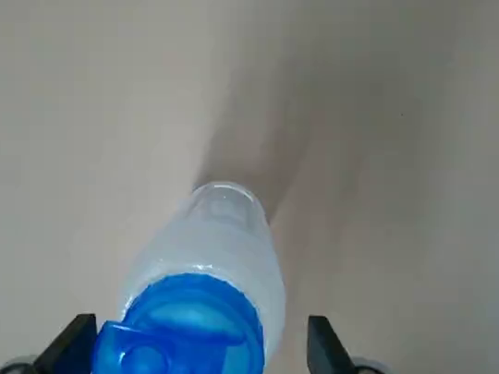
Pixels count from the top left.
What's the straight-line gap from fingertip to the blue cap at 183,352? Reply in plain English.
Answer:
Straight-line range from the fingertips to the blue cap at 183,352: 24mm.
